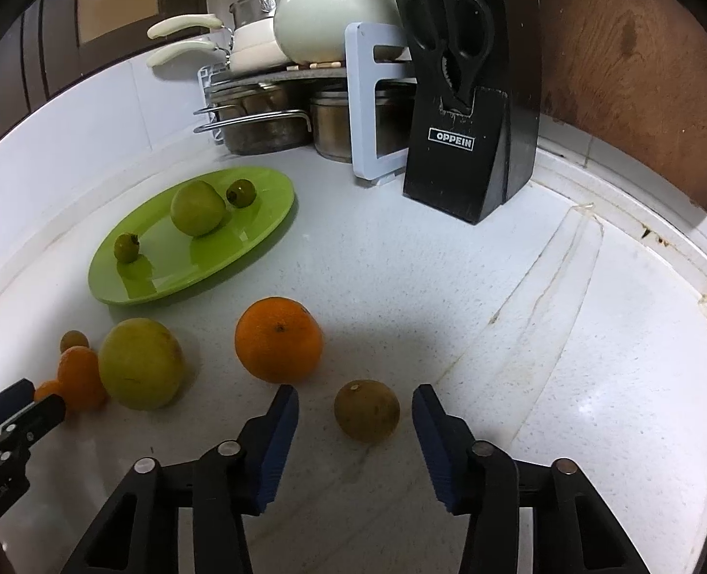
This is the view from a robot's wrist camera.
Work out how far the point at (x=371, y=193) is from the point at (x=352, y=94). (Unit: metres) 0.101
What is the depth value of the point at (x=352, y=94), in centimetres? 21.9
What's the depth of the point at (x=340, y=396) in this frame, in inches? 4.6
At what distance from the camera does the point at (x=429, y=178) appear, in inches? 9.7
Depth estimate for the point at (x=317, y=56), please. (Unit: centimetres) 23.6
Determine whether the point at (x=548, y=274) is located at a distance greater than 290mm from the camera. no
